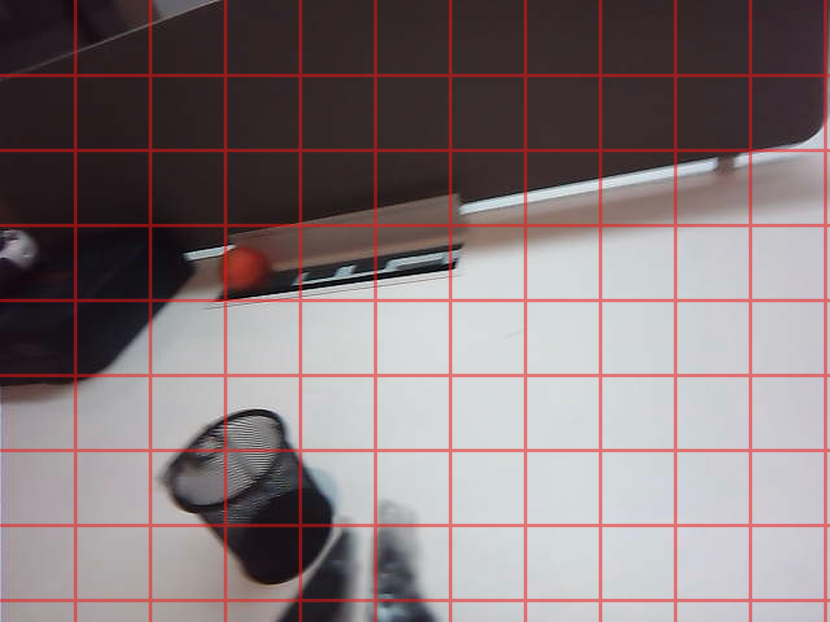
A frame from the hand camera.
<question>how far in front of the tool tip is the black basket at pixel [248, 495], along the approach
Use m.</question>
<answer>0.209 m or so.</answer>
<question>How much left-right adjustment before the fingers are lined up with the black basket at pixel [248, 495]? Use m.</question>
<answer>Roughly 0.113 m left for the black basket at pixel [248, 495].</answer>
